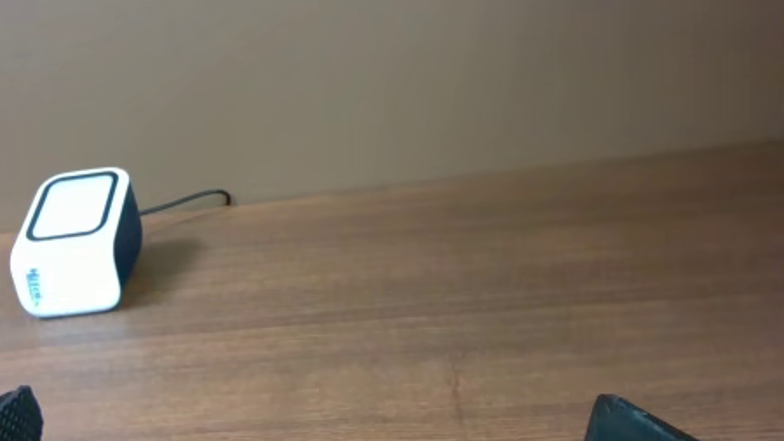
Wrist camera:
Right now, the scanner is 16.4 inches from the gripper tips.
